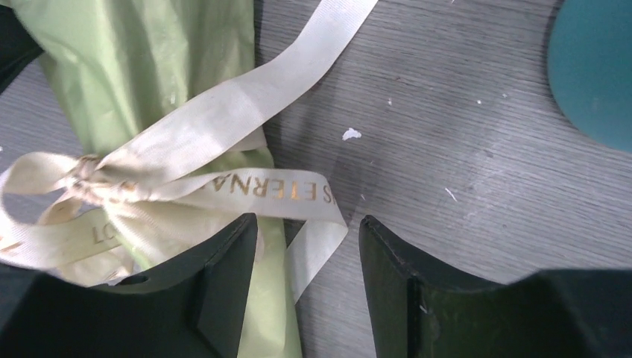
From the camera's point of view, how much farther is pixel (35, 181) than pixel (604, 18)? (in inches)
1.1 inches.
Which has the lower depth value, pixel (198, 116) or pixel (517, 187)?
Pixel (198, 116).
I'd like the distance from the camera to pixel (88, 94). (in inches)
5.3 inches.
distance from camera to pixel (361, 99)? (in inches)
7.0 inches.
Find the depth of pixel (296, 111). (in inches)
7.4 inches.
